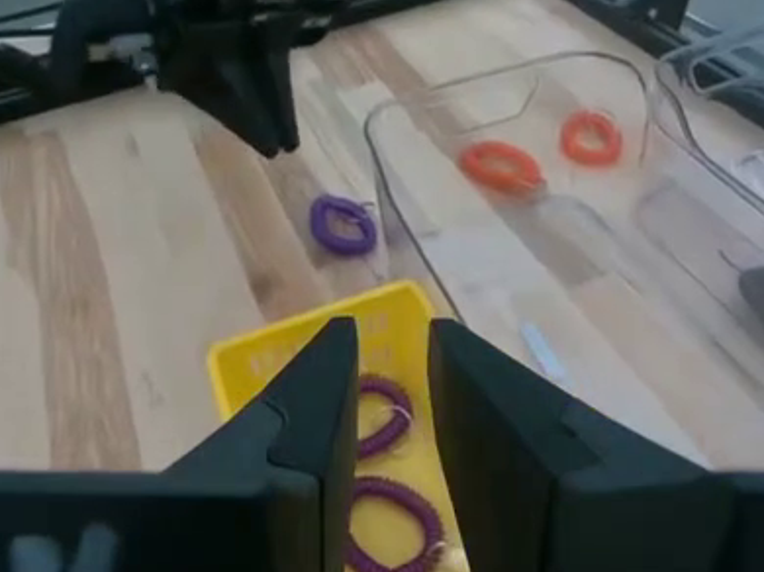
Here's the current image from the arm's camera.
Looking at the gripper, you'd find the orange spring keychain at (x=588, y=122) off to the right in this shot.
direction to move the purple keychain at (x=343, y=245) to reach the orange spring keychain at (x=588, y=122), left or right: right
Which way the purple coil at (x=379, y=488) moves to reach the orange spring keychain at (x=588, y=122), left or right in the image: right.
